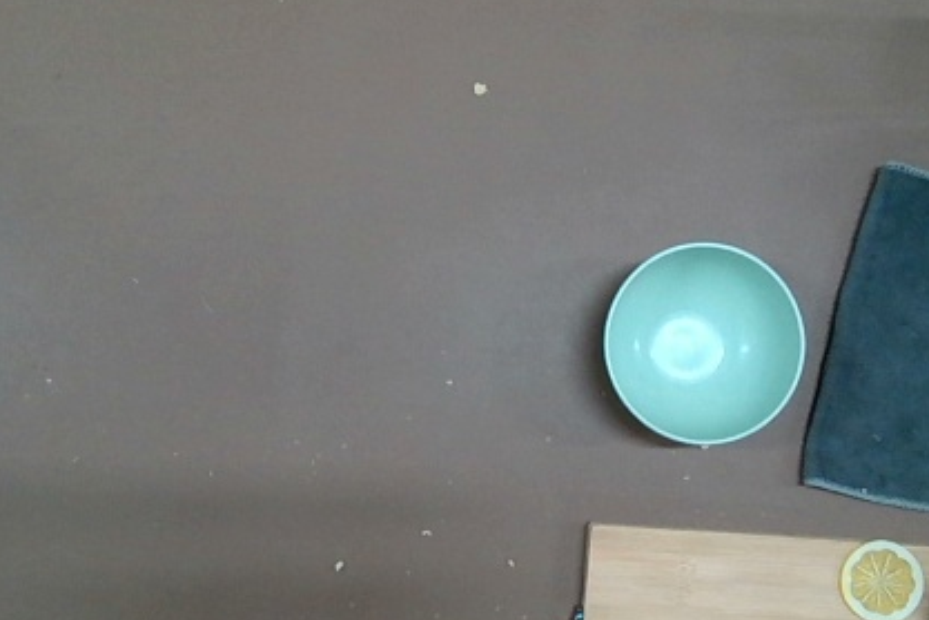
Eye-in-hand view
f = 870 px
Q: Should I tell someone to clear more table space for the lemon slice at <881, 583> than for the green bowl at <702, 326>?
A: no
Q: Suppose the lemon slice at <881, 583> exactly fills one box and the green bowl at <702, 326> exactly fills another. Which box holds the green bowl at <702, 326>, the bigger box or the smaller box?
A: the bigger box
